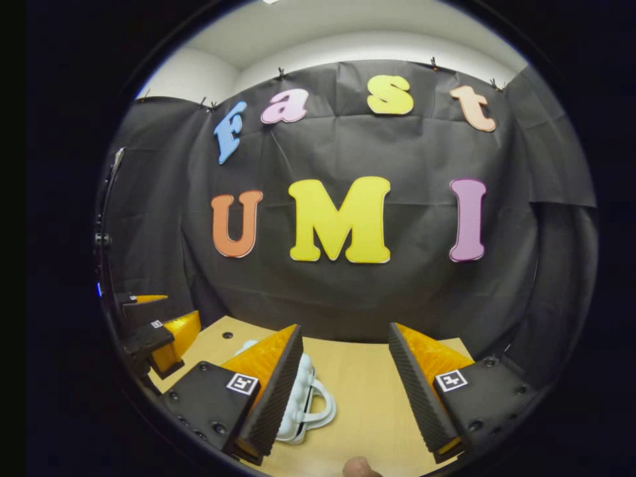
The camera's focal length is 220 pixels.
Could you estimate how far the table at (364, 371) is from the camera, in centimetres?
55.6 centimetres
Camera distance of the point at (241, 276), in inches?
36.5 inches
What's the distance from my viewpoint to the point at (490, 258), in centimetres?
56.3 centimetres
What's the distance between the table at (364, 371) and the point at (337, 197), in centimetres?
69.5 centimetres
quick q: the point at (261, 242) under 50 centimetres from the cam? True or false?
false
